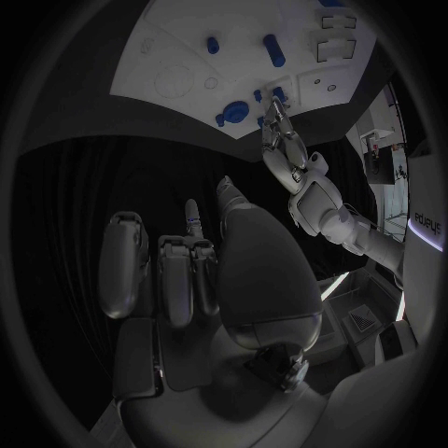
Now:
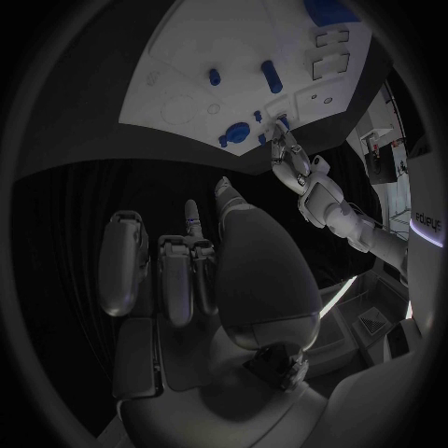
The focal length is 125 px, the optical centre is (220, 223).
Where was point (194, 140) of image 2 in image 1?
[189, 117]
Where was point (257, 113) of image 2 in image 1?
[257, 92]
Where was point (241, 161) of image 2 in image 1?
[238, 146]
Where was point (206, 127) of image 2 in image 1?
[203, 103]
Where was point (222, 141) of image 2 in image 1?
[219, 120]
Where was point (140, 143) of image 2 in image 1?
[132, 117]
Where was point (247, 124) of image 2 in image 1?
[246, 104]
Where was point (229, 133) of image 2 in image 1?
[226, 112]
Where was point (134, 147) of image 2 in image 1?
[126, 122]
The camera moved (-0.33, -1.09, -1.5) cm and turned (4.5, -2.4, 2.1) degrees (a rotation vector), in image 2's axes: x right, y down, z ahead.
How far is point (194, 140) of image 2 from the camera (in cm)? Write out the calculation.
Match in image 1: (189, 117)
Lens distortion: too large to triangulate
Depth ≈ 28.0 cm
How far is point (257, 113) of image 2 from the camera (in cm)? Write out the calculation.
Match in image 1: (257, 92)
Lens distortion: too large to triangulate
Depth ≈ 22.2 cm
